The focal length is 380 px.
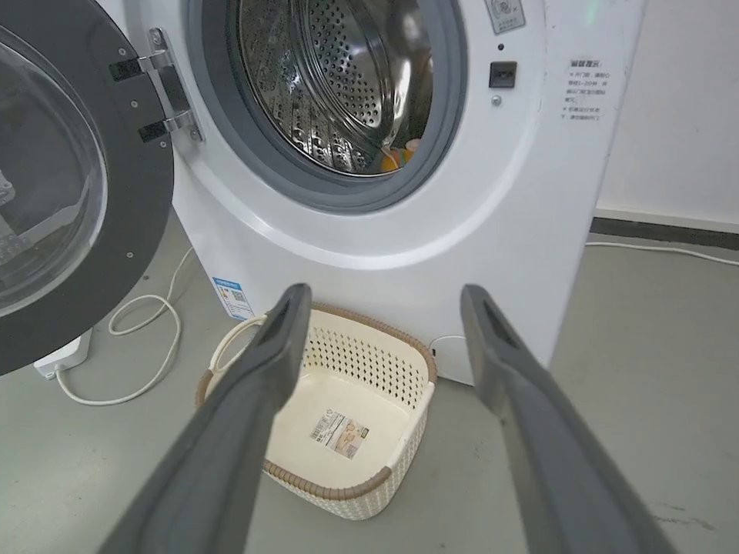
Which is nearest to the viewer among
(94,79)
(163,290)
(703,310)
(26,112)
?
(26,112)

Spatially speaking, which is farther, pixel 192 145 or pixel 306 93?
pixel 306 93

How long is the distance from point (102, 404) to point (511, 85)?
2.763ft

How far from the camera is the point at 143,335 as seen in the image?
33.05 inches

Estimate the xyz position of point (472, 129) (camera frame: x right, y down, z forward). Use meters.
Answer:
(0.101, -0.146, 0.370)

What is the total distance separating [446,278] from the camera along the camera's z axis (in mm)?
480

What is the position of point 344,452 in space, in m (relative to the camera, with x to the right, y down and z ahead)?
(-0.039, 0.267, 0.572)

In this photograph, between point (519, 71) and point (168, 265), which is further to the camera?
point (168, 265)

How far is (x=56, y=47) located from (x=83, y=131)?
83 millimetres

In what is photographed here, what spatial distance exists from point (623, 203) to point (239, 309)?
2.864 feet

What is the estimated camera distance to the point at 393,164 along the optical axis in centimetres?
65.3

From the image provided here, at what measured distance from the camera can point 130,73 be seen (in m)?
0.442

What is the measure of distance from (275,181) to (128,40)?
0.790 feet

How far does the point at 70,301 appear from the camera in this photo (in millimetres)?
449

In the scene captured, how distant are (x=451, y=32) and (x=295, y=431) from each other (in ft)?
1.894

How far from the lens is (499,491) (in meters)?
0.513

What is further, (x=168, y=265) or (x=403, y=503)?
(x=168, y=265)

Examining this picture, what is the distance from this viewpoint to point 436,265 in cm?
47.5

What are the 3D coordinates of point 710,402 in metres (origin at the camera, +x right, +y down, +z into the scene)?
(0.527, 0.195, 0.557)

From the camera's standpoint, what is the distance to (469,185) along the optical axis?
407mm

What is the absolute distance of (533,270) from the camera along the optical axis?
41.8 centimetres

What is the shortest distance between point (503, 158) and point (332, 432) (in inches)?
18.58

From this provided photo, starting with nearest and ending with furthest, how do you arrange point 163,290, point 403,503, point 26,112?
point 26,112, point 403,503, point 163,290
